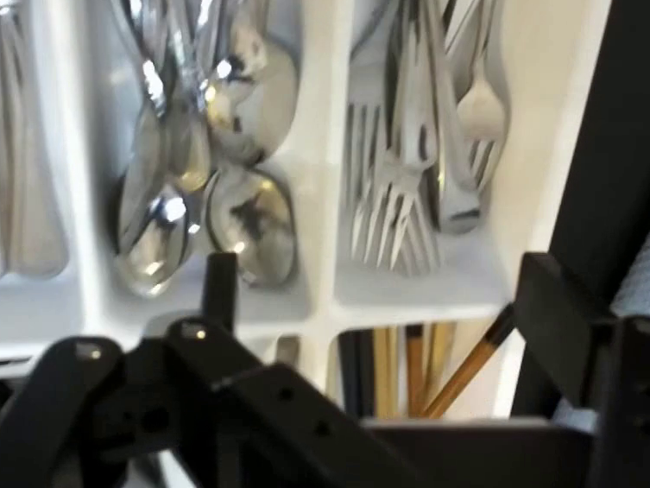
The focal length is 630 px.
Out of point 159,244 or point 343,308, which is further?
point 343,308

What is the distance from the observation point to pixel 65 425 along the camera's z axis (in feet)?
0.31

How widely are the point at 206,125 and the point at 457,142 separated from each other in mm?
113

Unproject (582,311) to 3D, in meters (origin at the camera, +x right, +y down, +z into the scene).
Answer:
(0.057, 0.015, 0.149)

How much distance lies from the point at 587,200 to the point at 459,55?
0.372 ft

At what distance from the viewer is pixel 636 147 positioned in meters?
0.32

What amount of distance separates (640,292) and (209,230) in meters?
0.24

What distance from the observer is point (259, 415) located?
0.292 ft

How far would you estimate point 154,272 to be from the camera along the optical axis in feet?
0.82

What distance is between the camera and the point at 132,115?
23.6cm

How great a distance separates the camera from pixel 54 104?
0.23m

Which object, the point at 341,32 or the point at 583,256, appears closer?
the point at 341,32

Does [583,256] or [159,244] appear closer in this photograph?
[159,244]

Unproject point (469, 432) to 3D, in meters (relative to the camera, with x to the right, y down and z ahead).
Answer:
(0.021, 0.028, 0.098)

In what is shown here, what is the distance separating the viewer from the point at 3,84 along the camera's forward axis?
0.22 meters

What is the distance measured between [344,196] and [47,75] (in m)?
0.13

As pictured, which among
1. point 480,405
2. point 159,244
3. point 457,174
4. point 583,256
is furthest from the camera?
point 583,256

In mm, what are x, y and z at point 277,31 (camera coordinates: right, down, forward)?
(-18, -81, 238)

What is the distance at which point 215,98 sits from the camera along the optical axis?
240 millimetres

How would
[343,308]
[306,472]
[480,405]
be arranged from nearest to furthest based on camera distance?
[306,472] < [343,308] < [480,405]

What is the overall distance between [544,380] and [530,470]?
0.31 m

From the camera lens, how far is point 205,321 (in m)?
0.12

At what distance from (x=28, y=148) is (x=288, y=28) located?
11.0cm
